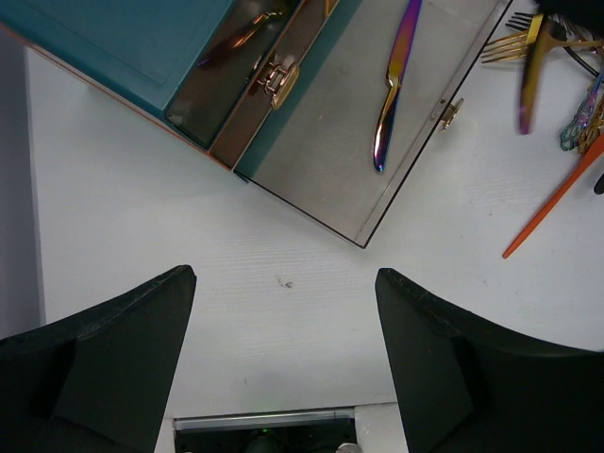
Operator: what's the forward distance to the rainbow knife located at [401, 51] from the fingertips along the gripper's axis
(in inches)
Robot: 13.0 inches
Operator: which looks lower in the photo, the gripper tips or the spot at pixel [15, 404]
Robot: the spot at pixel [15, 404]
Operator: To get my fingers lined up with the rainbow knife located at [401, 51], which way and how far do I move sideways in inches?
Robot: right: 4.6 inches
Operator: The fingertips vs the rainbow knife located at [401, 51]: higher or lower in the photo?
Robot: lower
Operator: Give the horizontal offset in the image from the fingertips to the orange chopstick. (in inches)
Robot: right: 12.8 inches
